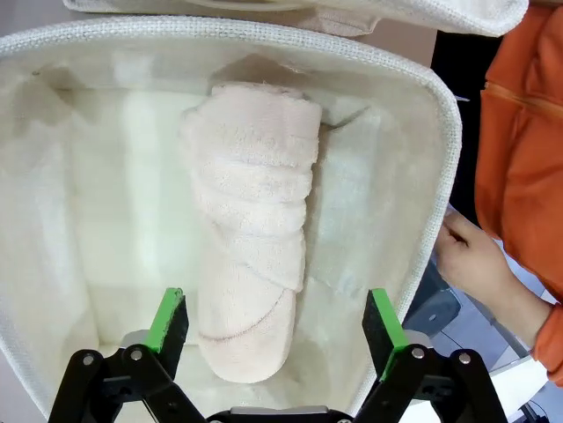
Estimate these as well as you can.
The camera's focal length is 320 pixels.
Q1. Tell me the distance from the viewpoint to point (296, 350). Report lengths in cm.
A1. about 26.6 centimeters

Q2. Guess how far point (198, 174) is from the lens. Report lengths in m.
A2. about 0.163 meters

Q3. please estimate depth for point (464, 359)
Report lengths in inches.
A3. about 3.3 inches

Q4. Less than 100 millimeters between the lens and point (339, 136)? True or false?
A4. false

